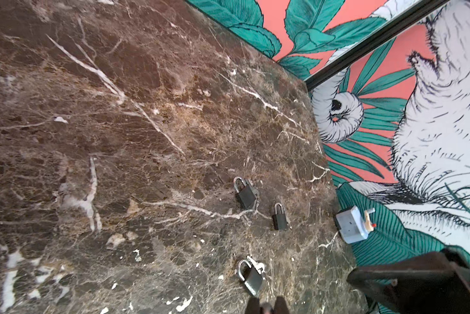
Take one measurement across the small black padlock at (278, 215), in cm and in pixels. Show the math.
Physical size ≈ 5.2 cm
Edge pixels: (277, 203), (281, 230)
Size in pixels = √((281 - 277)² + (230 - 203)²) = 27 px
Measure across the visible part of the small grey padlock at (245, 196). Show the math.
Physical size ≈ 5.8 cm
Edge pixels: (238, 176), (251, 209)
Size in pixels = √((251 - 238)² + (209 - 176)²) = 35 px
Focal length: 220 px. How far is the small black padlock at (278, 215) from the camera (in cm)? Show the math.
Depth = focal length · physical size / size in pixels = 220 · 5.2 / 27 = 42.4 cm
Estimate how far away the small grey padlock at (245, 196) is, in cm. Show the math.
Depth = focal length · physical size / size in pixels = 220 · 5.8 / 35 = 36.5 cm
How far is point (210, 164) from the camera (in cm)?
33.6
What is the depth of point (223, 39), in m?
0.45
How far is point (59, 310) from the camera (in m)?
0.18
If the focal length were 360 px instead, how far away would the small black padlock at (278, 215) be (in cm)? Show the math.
Depth = focal length · physical size / size in pixels = 360 · 5.2 / 27 = 69.3 cm
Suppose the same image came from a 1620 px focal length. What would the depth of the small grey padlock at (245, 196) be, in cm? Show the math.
Depth = focal length · physical size / size in pixels = 1620 · 5.8 / 35 = 268.5 cm
